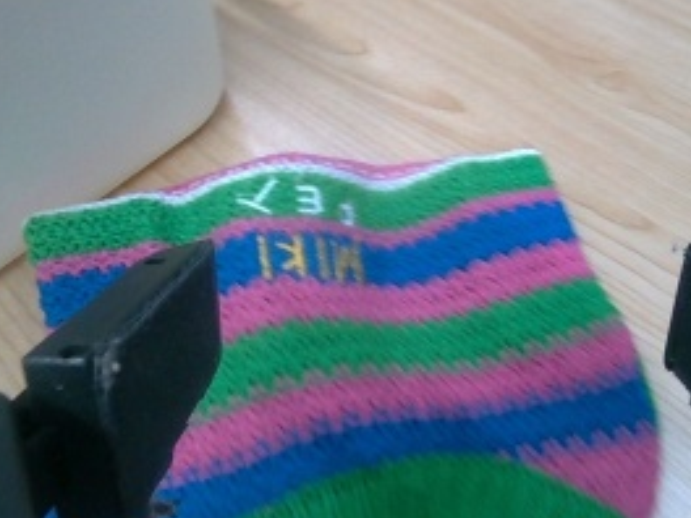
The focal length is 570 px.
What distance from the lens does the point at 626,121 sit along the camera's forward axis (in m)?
0.225

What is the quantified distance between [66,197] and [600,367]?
168 mm

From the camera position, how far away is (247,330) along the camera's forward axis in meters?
0.145

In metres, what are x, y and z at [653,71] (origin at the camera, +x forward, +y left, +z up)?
(0.240, -0.136, 0.083)

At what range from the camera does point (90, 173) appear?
7.38 inches

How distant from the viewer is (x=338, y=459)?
0.425ft

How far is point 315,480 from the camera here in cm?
12.8

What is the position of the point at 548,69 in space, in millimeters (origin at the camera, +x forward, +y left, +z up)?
(240, -89, 83)

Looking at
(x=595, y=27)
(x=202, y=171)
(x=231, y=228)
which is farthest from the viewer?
(x=595, y=27)

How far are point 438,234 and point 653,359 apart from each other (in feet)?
0.262

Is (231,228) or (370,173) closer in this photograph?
(231,228)

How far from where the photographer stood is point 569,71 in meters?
0.240

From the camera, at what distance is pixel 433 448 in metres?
0.133

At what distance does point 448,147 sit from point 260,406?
0.421ft

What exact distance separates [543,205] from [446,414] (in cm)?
7.4

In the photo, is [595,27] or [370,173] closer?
[370,173]

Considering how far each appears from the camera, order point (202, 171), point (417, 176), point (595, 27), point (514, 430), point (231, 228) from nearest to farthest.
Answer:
point (514, 430) < point (231, 228) < point (417, 176) < point (202, 171) < point (595, 27)

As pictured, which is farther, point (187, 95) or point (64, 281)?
point (187, 95)

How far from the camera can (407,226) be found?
0.176 m

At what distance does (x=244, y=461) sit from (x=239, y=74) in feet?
0.538

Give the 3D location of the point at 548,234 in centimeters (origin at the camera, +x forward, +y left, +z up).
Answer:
(16.8, -6.1, 0.7)

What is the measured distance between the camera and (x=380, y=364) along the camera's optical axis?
0.144 m

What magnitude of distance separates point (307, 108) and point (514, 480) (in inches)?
6.25
